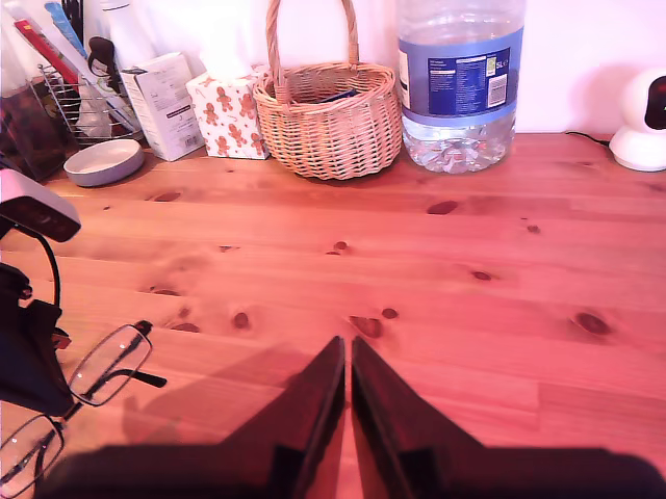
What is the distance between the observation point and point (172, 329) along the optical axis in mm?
484

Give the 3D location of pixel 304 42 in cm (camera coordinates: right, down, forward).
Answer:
(-5.6, -33.0, 74.1)

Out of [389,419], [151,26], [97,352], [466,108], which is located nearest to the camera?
[389,419]

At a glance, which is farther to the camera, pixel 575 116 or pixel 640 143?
pixel 575 116

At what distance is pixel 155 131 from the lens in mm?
791

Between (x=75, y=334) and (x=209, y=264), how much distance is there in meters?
0.156

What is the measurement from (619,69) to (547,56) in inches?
3.71

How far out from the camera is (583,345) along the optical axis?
0.399 metres

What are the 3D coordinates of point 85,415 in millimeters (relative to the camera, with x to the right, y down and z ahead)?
(-221, 142, 411)

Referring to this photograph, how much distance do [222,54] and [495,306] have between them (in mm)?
585

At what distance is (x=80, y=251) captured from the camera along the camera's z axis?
2.059 feet

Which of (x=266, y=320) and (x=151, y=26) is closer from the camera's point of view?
(x=266, y=320)

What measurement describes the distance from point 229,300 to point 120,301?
0.129 metres

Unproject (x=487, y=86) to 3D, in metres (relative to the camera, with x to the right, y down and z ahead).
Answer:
(0.179, -0.201, 0.574)

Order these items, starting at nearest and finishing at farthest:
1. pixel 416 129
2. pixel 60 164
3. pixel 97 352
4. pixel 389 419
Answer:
pixel 389 419 → pixel 97 352 → pixel 416 129 → pixel 60 164

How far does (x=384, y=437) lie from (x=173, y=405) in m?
0.372

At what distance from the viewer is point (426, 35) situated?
0.560 meters

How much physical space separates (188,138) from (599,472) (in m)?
0.859

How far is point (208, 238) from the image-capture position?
611 mm

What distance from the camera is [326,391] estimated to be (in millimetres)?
97

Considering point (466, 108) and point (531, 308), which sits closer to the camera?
point (531, 308)

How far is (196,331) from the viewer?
1.562ft

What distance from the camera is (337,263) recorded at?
0.533 metres
